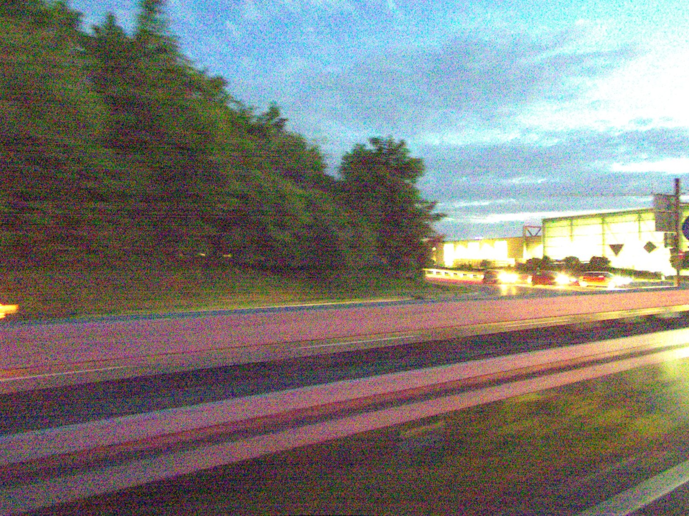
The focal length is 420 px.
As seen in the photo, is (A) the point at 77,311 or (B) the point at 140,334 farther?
(A) the point at 77,311

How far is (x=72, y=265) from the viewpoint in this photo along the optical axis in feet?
55.5

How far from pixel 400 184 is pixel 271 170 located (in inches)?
349

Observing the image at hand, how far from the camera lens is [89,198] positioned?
680 inches

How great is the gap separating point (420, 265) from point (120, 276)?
22.2 metres

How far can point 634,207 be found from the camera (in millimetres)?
76864

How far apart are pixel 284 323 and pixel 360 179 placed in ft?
63.0

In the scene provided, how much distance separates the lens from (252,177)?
21.7 metres

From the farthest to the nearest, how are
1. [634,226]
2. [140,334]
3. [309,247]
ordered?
1. [634,226]
2. [309,247]
3. [140,334]

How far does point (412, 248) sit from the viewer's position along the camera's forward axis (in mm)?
32704

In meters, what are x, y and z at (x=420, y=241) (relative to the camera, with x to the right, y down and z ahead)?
(5.77, -1.17, 32.47)

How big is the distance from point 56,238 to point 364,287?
15.5 meters

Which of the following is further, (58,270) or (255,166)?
(255,166)

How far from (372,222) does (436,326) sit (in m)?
25.9

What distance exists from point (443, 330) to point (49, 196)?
58.4ft

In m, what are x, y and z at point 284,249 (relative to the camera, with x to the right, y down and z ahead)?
(-3.07, -0.41, 21.64)

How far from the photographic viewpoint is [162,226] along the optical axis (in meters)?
18.0

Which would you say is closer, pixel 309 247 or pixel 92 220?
pixel 92 220

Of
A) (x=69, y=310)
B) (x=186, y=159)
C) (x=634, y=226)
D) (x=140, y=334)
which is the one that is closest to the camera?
(x=140, y=334)

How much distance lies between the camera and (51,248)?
15.9 metres

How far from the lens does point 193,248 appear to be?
1921 centimetres

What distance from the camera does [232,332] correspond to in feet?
33.4

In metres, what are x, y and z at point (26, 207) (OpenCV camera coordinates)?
(-12.37, -1.87, 15.98)
